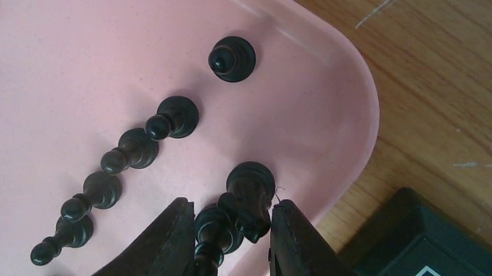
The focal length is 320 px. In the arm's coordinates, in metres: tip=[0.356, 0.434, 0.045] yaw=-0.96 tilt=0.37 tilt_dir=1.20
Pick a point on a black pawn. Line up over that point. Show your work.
Black pawn: pixel (176, 118)
Where the gripper would land: (236, 214)
Error right in the image ≈ -0.024 m
Error up in the image ≈ 0.027 m
Image right, in the arm's axes = (cos(yaw), sin(yaw)) = (cos(-0.96), sin(-0.96)) = (0.574, -0.819)
Image up, in the arm's axes = (-sin(yaw), cos(yaw)) = (0.819, 0.574)
Move = error right × image right + error up × image up = -0.024 × (0.574, -0.819) + 0.027 × (0.819, 0.574) = (0.008, 0.035) m
Goal = tip + move = (0.356, 0.434) + (0.008, 0.035) = (0.364, 0.469) m
Distance to move = √(0.008² + 0.035²) = 0.036 m
Lined up before the move (within 0.02 m)? 0.036 ≥ 0.02, so no
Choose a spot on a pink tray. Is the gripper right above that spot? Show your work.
Pink tray: pixel (106, 26)
Where the gripper would land: (236, 214)
Error right in the image ≈ -0.056 m
Error up in the image ≈ 0.058 m
Image right, in the arm's axes = (cos(yaw), sin(yaw)) = (cos(-0.96), sin(-0.96)) = (0.574, -0.819)
Image up, in the arm's axes = (-sin(yaw), cos(yaw)) = (0.819, 0.574)
Move = error right × image right + error up × image up = -0.056 × (0.574, -0.819) + 0.058 × (0.819, 0.574) = (0.015, 0.079) m
Goal = tip + move = (0.356, 0.434) + (0.015, 0.079) = (0.371, 0.513) m
Distance to move = √(0.015² + 0.079²) = 0.080 m
Lined up (within 0.02 m)? 0.080 ≥ 0.02, so no
